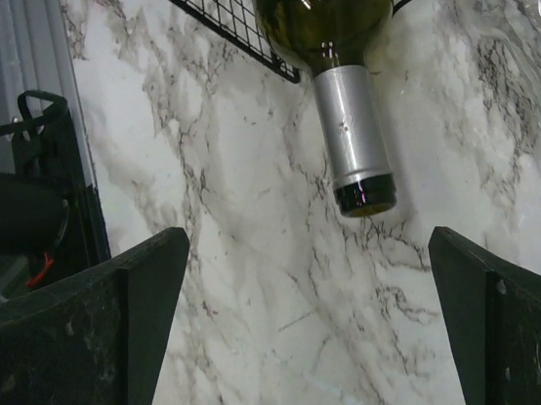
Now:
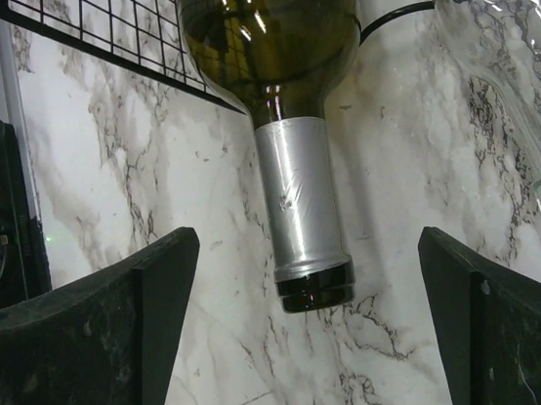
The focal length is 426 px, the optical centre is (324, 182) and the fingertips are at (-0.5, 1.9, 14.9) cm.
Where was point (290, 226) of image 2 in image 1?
[345, 145]
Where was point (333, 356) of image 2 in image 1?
[370, 274]
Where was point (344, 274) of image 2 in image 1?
[387, 183]
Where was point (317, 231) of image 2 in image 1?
[367, 150]
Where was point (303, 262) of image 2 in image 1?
[356, 170]
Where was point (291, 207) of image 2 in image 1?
[347, 131]
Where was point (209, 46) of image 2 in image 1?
[278, 14]
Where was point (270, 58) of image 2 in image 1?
[326, 22]
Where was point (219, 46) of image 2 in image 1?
[286, 13]
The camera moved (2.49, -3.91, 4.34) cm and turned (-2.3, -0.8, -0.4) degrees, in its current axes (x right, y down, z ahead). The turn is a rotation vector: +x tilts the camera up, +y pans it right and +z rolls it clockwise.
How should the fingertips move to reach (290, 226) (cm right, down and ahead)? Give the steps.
Same point in image 1: (345, 145)
Lens distortion: small
Without the rotation = (345, 145) rotated by (2.3, 0.8, 0.4) degrees = (351, 128)
Disparity in y = 128 − 226 = -98 px
Pixels from centre = 128 − 182 = -54 px
Depth = (focal length × move down − pixels from centre × move ahead) / disparity = (426 × (-3.91) − (-54) × 4.34) / (-98) = (-1665.66 − (-234.36)) / (-98) = -1431.3 / (-98) = 14.6 cm
Right of the camera = (x − centre x) × depth / focal length = (290 − 324) × 14.6 / 426 = -1.2 cm
Down from the camera = (y − centre y) × depth / focal length = (226 − 182) × 14.6 / 426 = 1.5 cm
Offset = (right, down, depth) − fingertips = (-1.2, 1.5, 14.6) − (-0.5, 1.9, 14.9) = (-0.7, -0.4, -0.3) cm
Would the fingertips close on that exact spot? yes
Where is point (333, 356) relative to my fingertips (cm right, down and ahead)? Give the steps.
Same point in image 1: (370, 274)
Lens distortion: small
Without the rotation = (370, 274) rotated by (2.3, 0.8, 0.4) degrees = (375, 257)
Disparity in y = 257 − 356 = -99 px
Pixels from centre = 257 − 182 = 75 px
Depth = (focal length × move down − pixels from centre × move ahead) / disparity = (426 × (-3.91) − 75 × 4.34) / (-99) = (-1665.66 − 325.5) / (-99) = -1991.16 / (-99) = 20.1 cm
Right of the camera = (x − centre x) × depth / focal length = (333 − 324) × 20.1 / 426 = 0.4 cm
Down from the camera = (y − centre y) × depth / focal length = (356 − 182) × 20.1 / 426 = 8.2 cm
Offset = (right, down, depth) − fingertips = (0.4, 8.2, 20.1) − (-0.5, 1.9, 14.9) = (0.9, 6.3, 5.2) cm
Would the fingertips close on that exact spot? no
